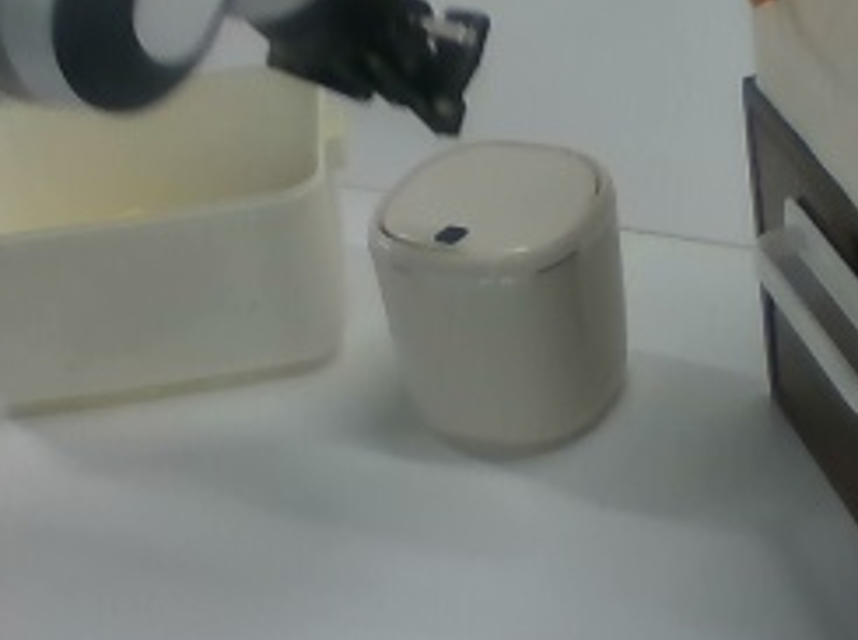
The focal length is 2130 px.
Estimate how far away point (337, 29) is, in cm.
99.0
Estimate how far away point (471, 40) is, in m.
1.031
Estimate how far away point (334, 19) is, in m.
0.984
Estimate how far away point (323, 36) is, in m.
0.991
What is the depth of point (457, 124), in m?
1.121
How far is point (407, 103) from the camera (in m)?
1.104
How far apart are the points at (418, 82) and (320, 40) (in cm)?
8.9
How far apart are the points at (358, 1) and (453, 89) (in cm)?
9.5
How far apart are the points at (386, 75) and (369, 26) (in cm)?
5.9
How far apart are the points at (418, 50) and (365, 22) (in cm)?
4.7
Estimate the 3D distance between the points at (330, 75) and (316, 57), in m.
0.083
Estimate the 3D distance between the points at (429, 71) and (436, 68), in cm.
0.5
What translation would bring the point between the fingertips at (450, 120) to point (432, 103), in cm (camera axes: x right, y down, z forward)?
-0.7, -0.4, -4.5
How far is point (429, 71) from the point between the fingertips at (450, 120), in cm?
5.2
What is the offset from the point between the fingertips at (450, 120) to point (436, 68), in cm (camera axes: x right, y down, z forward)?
-0.4, -2.1, -5.1
